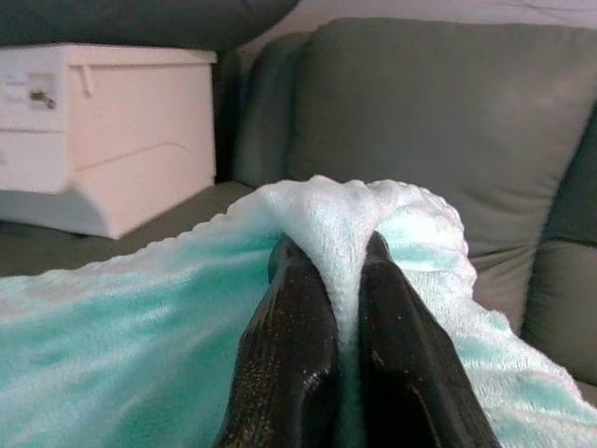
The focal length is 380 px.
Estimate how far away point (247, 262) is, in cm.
11.0
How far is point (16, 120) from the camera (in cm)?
51.3
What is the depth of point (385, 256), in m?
0.079
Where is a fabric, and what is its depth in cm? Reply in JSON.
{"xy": [427, 133], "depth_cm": 65.6}
